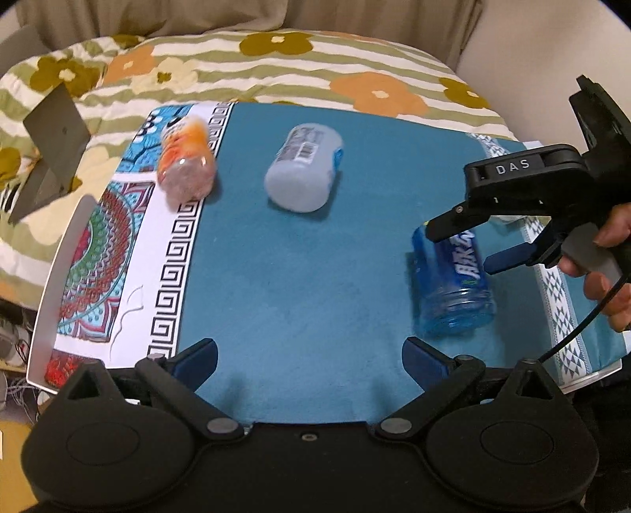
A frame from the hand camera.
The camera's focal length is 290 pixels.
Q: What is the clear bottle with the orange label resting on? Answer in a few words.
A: The patterned border of the board
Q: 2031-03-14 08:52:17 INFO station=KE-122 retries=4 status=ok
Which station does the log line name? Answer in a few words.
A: KE-122
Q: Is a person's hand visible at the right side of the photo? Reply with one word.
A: Yes
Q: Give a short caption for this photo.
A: Gripper reaching toward bottles near a bed
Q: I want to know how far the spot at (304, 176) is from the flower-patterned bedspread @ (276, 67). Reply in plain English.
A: The 3D distance between the spot at (304, 176) and the flower-patterned bedspread @ (276, 67) comes to 76.6 cm.
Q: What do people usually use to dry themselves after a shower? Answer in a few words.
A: A towel
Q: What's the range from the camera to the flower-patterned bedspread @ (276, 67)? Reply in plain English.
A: The flower-patterned bedspread @ (276, 67) appears at a camera distance of 75.3 cm.
